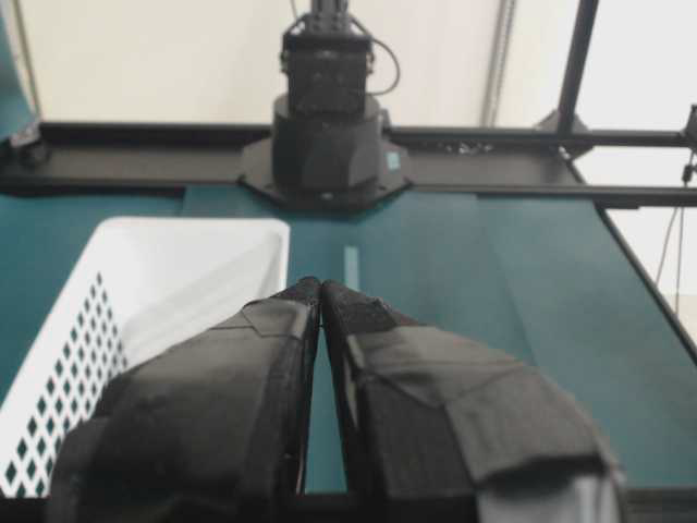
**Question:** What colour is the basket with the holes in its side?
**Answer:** White

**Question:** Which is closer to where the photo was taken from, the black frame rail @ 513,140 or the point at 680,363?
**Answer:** The point at 680,363.

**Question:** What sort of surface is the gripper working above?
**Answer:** It is above a flat teal tabletop edged by a black metal frame.

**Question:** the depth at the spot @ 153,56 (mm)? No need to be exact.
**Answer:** 1344 millimeters.

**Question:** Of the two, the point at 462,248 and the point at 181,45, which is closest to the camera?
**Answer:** The point at 462,248.

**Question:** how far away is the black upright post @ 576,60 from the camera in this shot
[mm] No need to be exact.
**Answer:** 894 millimeters.

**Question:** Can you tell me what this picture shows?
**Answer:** A pair of dark, tape-wrapped gripper fingers reaches over a worktable, with a plastic basket on the left and a black robot base mounted on the frame at the back.

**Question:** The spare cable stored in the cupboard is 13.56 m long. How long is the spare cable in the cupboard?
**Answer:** The spare cable is 13.56 m long.

